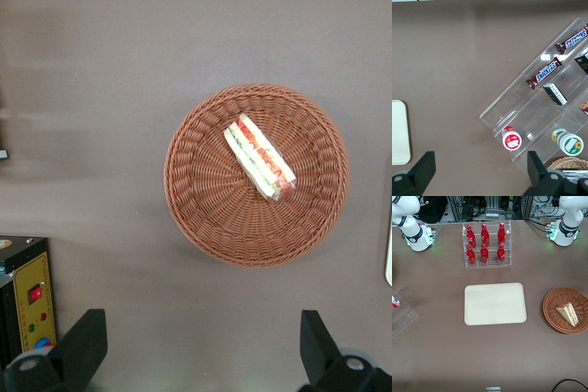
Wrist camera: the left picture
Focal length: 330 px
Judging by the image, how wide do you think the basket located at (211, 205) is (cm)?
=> 29.2 cm
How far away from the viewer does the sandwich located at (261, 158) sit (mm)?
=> 476 mm
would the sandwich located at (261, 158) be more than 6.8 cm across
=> no
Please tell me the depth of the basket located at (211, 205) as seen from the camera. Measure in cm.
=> 58.2 cm
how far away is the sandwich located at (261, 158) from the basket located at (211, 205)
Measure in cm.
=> 14.7 cm
